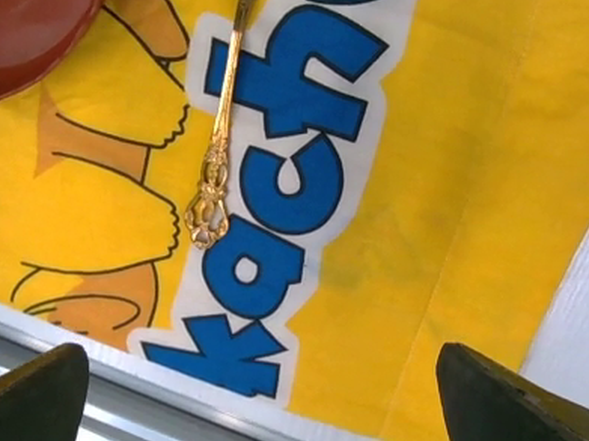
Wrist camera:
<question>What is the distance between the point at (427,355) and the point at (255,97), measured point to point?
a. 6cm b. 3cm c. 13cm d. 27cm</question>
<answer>c</answer>
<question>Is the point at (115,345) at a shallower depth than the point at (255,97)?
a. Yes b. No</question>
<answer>b</answer>
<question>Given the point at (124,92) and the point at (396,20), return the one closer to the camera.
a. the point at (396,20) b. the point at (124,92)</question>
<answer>a</answer>
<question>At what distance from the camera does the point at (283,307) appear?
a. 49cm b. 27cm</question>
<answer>b</answer>
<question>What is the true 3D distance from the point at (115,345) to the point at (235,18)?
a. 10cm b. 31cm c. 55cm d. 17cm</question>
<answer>d</answer>
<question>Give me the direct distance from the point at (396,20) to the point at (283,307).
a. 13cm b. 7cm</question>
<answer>a</answer>
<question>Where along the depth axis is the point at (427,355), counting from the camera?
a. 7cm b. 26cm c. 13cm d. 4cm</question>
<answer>b</answer>
